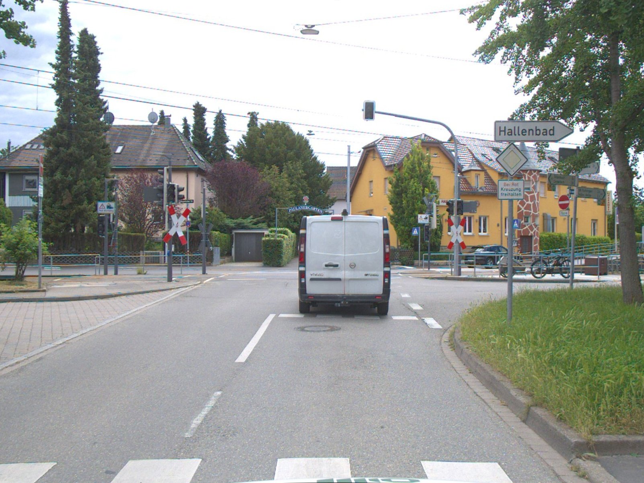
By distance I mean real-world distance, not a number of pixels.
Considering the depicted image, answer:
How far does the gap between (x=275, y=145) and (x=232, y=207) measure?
39.6ft

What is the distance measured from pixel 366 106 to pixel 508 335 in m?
17.2

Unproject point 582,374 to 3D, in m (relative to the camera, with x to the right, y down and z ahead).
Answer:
(2.11, 1.03, 5.23)

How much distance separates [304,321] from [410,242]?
40.8m

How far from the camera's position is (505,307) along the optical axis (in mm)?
11761

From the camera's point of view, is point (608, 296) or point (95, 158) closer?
point (608, 296)

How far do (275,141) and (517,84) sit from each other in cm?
5044

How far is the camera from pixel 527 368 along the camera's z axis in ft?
21.4

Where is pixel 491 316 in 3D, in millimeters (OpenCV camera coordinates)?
(2891, 1217, 11026)

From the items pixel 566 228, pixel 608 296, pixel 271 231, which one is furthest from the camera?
pixel 566 228

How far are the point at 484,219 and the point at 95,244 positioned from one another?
3650 centimetres

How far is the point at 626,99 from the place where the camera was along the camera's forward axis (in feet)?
37.9

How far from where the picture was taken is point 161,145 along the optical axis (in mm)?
57809

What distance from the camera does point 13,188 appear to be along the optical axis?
56.4m

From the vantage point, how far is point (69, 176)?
40.7m

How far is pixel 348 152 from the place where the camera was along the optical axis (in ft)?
159

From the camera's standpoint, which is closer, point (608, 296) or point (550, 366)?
point (550, 366)

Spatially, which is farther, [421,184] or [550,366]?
[421,184]

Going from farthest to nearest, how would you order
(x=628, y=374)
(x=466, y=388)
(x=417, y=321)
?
(x=417, y=321)
(x=466, y=388)
(x=628, y=374)

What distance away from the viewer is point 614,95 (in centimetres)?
1289

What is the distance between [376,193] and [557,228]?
68.5 feet

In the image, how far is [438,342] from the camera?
9.69 metres

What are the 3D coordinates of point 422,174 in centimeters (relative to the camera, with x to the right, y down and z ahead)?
(816, -521, 5254)
